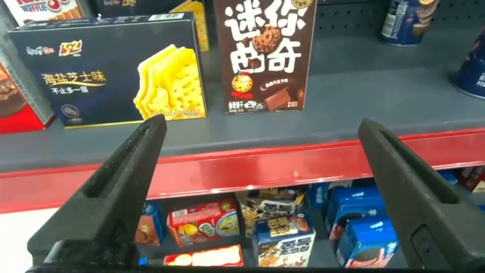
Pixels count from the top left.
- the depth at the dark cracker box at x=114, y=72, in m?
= 0.237
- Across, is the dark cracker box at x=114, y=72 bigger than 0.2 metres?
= No
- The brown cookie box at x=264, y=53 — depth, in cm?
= 23.9
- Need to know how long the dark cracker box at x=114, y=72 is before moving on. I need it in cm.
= 16.4
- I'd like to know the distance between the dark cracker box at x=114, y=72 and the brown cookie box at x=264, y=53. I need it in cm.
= 14.5
